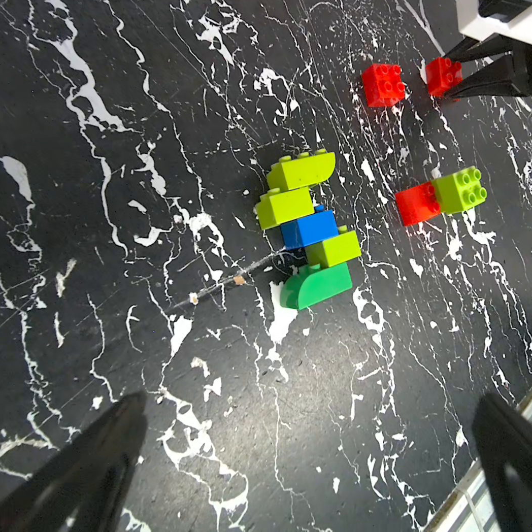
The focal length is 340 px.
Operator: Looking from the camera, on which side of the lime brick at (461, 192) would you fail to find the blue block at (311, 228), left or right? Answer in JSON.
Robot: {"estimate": "right"}
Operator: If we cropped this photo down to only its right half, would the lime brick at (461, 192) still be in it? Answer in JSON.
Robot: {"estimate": "yes"}
